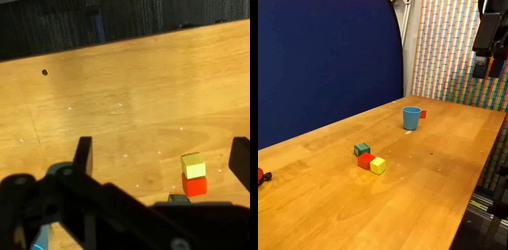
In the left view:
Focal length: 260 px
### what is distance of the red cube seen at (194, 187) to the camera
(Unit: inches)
approximately 19.3 inches

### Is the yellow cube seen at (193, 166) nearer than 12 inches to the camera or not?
no

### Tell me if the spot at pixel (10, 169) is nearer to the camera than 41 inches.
yes

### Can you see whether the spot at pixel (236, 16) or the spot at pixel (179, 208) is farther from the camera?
the spot at pixel (236, 16)

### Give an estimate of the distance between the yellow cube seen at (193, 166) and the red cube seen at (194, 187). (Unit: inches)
approximately 1.9 inches

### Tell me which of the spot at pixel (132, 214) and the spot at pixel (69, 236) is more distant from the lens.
the spot at pixel (69, 236)

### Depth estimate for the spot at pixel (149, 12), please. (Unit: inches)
approximately 40.7 inches

